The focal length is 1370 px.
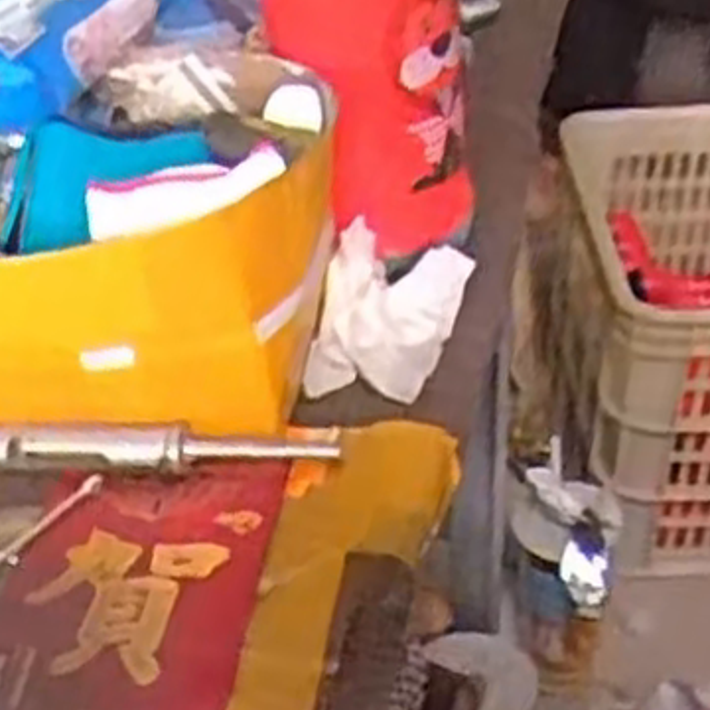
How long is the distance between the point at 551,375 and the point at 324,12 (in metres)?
0.809

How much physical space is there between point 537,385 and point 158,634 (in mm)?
919

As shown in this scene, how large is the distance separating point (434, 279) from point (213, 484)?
130 mm

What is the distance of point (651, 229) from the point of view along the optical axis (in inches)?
58.04

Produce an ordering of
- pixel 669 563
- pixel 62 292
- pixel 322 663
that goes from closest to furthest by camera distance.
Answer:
pixel 322 663 → pixel 62 292 → pixel 669 563

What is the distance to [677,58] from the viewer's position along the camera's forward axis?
5.706 ft

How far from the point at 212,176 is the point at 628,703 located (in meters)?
0.808

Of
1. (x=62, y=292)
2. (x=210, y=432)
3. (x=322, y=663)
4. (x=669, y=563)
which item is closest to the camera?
(x=322, y=663)

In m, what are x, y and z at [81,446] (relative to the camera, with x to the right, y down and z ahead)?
(-0.102, 0.034, 0.502)

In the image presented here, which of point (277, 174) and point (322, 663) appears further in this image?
point (277, 174)

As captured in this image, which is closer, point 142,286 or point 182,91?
point 142,286

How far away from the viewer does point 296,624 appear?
43.4cm

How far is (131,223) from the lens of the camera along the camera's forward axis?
0.501 m

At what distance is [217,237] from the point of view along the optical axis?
0.468 metres

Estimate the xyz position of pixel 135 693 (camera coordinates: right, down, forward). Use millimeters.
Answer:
(-68, 104, 412)

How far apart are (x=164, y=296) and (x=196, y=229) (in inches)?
1.09

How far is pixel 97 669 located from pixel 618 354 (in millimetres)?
759

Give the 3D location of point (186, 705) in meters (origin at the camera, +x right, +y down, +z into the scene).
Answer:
(-0.051, 0.107, 0.409)

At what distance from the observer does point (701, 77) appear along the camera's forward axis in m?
1.842

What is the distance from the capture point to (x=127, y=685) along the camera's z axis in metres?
0.414

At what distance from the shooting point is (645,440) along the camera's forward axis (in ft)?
3.838

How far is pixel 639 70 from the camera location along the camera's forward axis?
169.7cm
